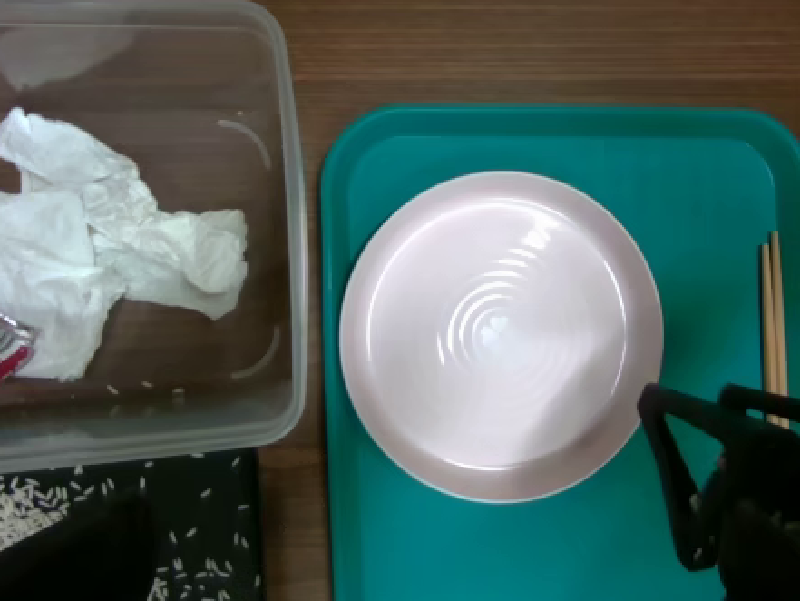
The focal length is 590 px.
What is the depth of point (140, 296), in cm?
31.5
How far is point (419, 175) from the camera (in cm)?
34.7
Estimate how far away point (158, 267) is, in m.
0.310
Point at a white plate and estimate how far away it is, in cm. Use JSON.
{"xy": [503, 313], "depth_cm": 34.8}
